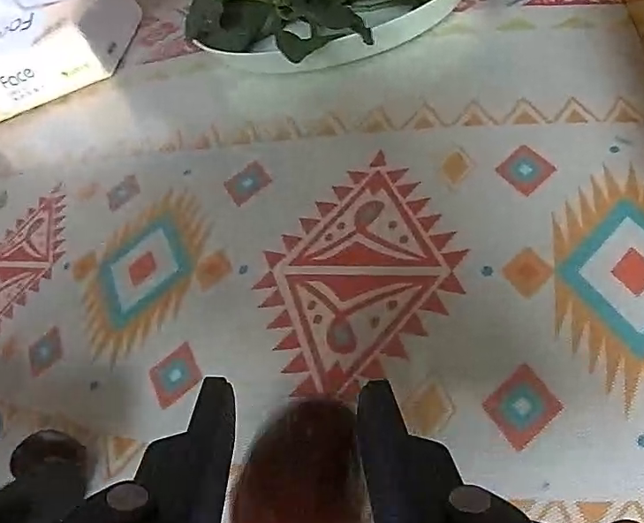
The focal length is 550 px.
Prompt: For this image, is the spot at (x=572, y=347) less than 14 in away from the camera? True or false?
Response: True.

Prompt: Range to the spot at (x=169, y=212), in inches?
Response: Approx. 9.1 in.

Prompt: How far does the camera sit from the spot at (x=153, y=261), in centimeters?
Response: Approx. 21.4 cm.

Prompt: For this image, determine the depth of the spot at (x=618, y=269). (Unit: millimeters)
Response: Approx. 150 mm.

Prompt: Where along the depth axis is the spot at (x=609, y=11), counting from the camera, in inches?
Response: Approx. 8.8 in.

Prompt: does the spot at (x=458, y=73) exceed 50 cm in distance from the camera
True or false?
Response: False.

